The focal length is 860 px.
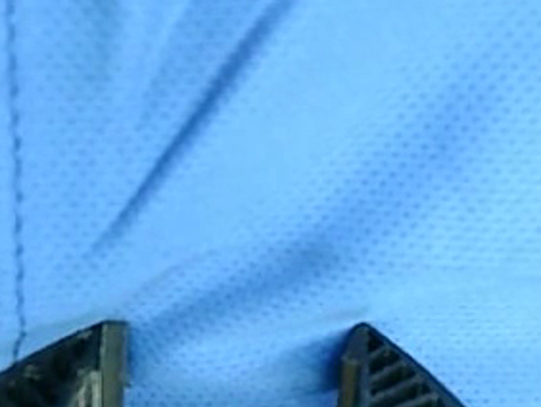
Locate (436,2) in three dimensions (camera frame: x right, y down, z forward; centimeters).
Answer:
(2.3, -2.8, 12.2)

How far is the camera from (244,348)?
0.130 metres

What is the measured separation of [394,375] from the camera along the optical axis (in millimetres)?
113

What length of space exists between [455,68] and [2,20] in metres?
0.064

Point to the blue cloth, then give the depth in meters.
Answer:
(355, 135), 0.132 meters

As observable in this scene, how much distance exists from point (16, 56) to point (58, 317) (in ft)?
0.132

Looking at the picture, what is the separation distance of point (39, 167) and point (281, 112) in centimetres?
3.7

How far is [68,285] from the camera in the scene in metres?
0.130

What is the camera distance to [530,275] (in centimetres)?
13.6

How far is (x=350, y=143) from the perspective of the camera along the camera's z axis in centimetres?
13.3

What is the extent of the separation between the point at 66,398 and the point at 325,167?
5.4 centimetres

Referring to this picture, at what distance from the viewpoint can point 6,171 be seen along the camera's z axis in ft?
0.406

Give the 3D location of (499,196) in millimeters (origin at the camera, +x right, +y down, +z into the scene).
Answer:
(34, -1, 131)

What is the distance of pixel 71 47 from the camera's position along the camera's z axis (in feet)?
0.397

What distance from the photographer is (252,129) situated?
5.10 inches
